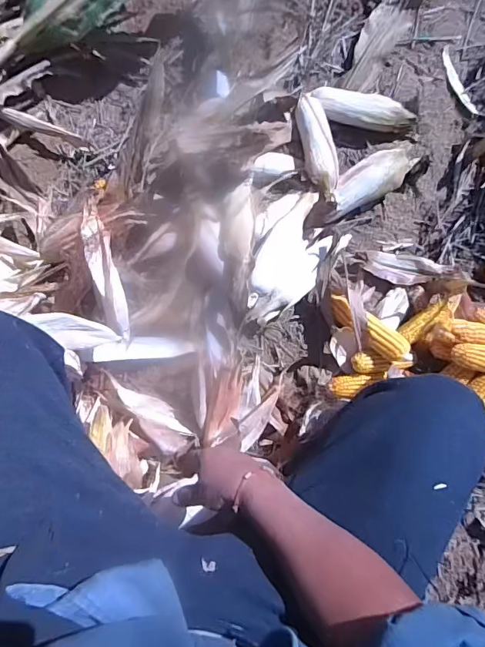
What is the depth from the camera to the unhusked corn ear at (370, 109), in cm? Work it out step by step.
Edges: (320, 104), (416, 118)
True size across the view ≈ 20.1 cm
Apparent size = √((416 - 320)² + (118 - 104)²) = 97 px
Focal length ≈ 430 px
Distance = focal length · true size / apparent size = 430 · 20.1 / 97 = 89.1 cm
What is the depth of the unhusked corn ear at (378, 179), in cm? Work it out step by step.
Edges: (326, 218), (419, 159)
True size across the view ≈ 22.3 cm
Apparent size = √((419 - 326)² + (218 - 159)²) = 110 px
Distance = focal length · true size / apparent size = 430 · 22.3 / 110 = 87.2 cm
